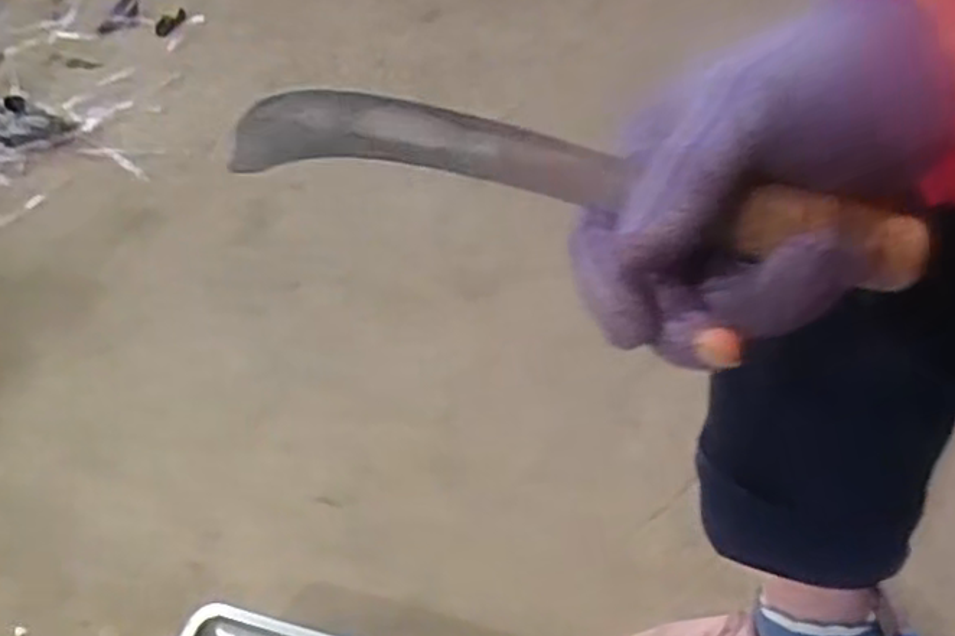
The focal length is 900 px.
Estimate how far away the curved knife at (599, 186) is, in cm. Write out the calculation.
Edge pixels: (238, 120), (929, 248)
Physical size parallel to the image plane ≈ 20.1 cm
Size in pixels = √((929 - 238)² + (248 - 120)²) = 703 px
Distance from the camera = focal length × physical size / size in pixels = 900 × 20.1 / 703 = 25.7 cm
